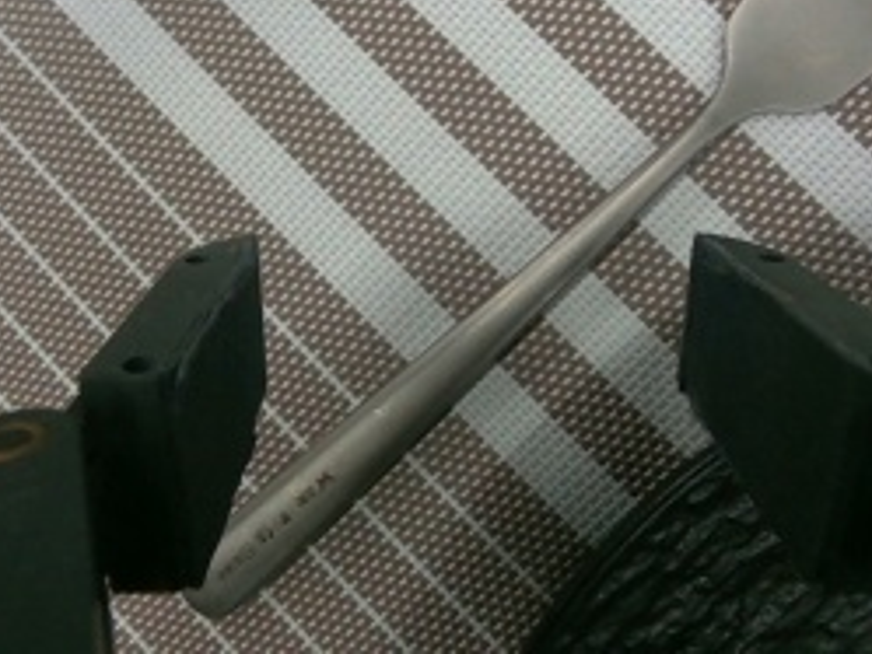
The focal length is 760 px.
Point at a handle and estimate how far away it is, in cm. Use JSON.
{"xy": [355, 452], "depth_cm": 13.5}
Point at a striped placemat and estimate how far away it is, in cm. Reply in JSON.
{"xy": [75, 43], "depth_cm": 14.5}
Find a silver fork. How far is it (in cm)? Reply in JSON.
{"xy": [838, 5], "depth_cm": 12.3}
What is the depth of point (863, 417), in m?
0.066
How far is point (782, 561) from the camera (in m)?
0.112
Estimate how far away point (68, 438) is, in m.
0.065
